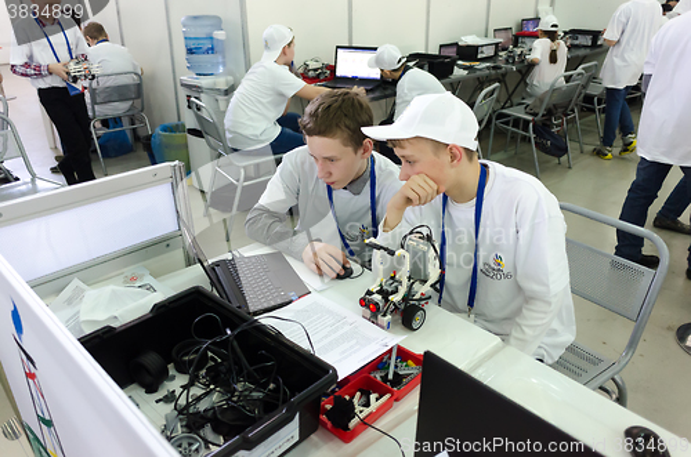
(1) distance camera the blue lanyard badge at pixel (477, 234)
Solution: Somewhere near 1.65 m.
(2) Which has the larger distance to the camera, the water cooler at pixel (205, 87) or the white baseball cap at pixel (433, 122)?
Solution: The water cooler is deeper.
(3) Between the white baseball cap at pixel (433, 122) and the lego robot at pixel (402, 282), how far is it?
Solution: About 0.39 m apart.
